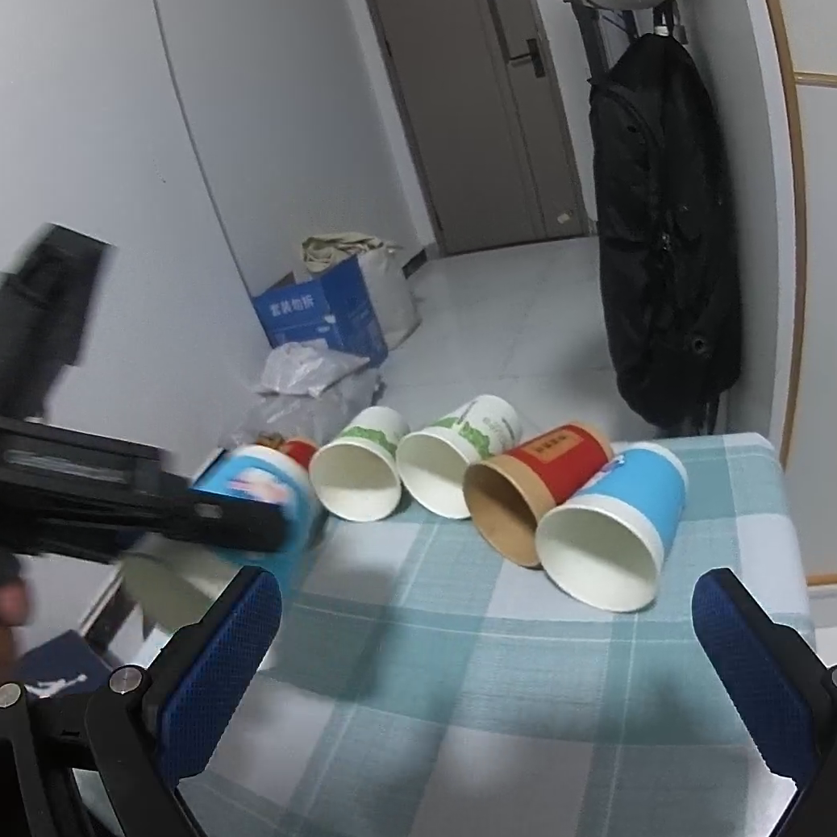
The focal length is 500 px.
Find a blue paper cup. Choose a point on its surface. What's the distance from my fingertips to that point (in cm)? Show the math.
Where the fingertips would meet: at (493, 563), depth ≈ 12.9 cm
Blue paper cup: at (603, 545), depth ≈ 26.3 cm
Forward = object depth - fingertip depth = 26.3 - 12.9 = 13.4 cm
Right of the fingertips ≈ 6.2 cm
Down from the fingertips ≈ 2.9 cm
Distance = √(forward² + right² + down²) = √(13.4² + 6.2² + 2.9²) = 15.0 cm
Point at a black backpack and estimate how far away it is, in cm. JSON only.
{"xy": [666, 225], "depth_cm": 45.2}
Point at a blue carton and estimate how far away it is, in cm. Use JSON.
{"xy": [330, 309], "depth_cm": 140.2}
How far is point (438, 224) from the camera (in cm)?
263.9
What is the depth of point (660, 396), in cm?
57.0
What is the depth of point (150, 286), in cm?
105.5
